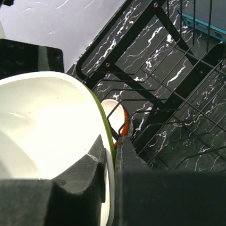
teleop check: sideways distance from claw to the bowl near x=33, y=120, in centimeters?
5.3 left

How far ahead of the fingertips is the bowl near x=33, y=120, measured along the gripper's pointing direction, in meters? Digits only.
0.012

